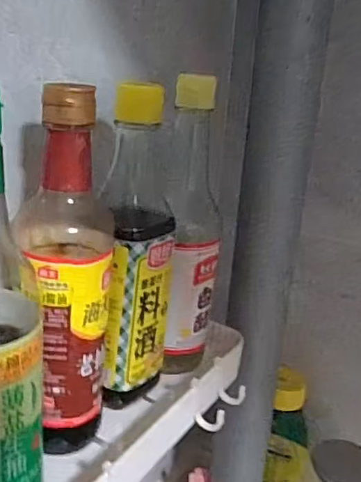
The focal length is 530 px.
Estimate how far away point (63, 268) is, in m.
0.316
